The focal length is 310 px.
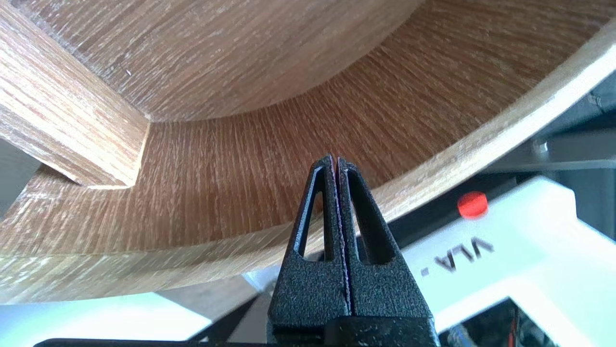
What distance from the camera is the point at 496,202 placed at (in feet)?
0.647

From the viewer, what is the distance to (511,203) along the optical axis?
7.55 inches

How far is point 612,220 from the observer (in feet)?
0.659

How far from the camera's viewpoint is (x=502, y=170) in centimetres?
21.9

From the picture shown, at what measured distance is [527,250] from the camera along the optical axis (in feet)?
0.551

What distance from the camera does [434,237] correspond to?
19.9 cm

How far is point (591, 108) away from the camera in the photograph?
0.230 meters

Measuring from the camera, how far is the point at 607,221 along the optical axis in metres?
0.202
